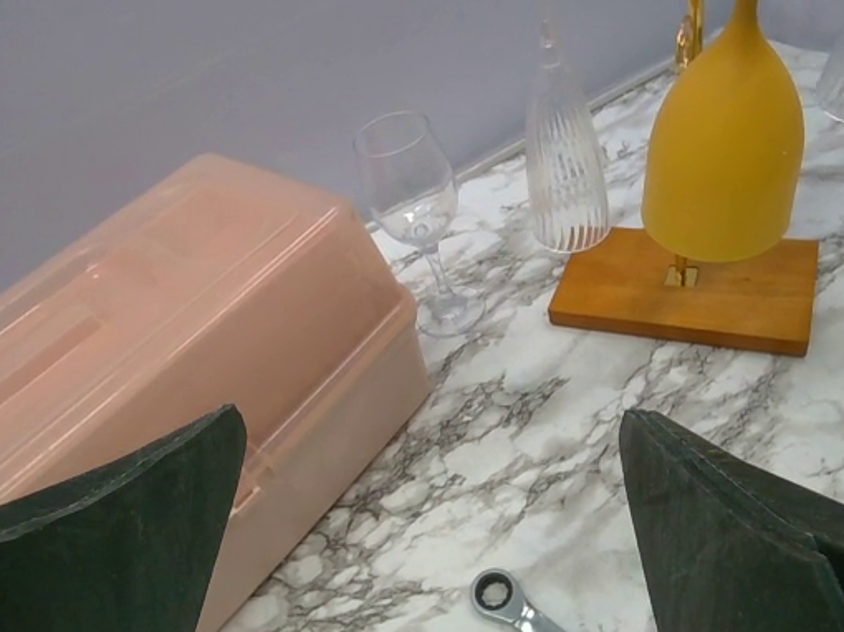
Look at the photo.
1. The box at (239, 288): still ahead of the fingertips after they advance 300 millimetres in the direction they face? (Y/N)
N
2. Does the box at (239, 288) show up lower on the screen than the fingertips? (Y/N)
N
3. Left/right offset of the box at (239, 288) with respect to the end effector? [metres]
0.129 metres to the left
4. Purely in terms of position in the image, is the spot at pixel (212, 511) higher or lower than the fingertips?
lower
